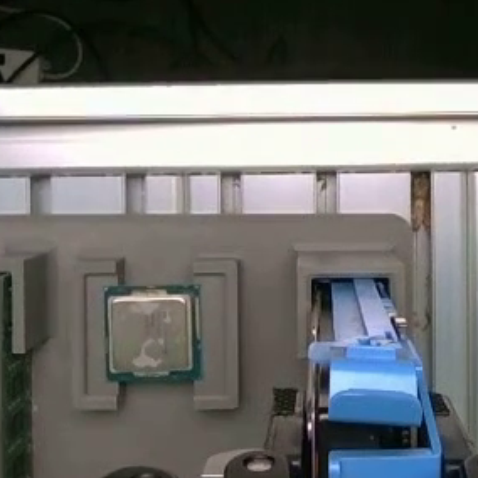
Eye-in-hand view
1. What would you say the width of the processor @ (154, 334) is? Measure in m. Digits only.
0.037
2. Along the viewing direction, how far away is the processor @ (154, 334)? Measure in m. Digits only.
0.260
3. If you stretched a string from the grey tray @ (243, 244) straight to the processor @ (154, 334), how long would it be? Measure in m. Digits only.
0.049
